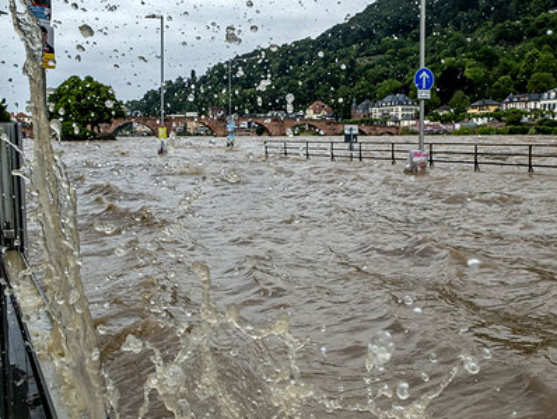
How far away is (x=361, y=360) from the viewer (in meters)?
6.40

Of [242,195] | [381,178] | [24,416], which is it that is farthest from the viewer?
[381,178]

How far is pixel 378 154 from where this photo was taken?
47333mm

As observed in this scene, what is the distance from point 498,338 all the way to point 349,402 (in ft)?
7.06

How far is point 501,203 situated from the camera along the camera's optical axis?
18611mm

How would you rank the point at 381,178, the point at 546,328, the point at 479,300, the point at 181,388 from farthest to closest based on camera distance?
the point at 381,178 → the point at 479,300 → the point at 546,328 → the point at 181,388

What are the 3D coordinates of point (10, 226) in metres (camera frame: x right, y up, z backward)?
(-2.89, -0.19, -7.94)

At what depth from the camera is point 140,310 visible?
8166 mm

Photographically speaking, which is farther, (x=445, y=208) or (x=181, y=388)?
(x=445, y=208)

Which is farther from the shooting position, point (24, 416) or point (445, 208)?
point (445, 208)

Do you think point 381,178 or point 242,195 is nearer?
point 242,195

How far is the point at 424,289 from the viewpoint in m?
8.95

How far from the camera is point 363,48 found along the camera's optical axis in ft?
162

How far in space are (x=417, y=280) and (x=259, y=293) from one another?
218 cm

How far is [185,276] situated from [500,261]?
480 cm

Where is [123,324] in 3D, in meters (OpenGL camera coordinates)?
(-1.63, -1.22, -7.64)

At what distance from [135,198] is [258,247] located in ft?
34.4

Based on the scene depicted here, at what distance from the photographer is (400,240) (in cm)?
1299

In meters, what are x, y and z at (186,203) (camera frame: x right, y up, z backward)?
(-2.63, 0.16, -20.81)

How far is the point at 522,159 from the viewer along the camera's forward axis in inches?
1401

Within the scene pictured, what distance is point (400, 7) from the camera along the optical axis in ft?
152

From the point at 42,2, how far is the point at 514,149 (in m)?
44.9

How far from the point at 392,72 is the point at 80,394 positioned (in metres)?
67.4
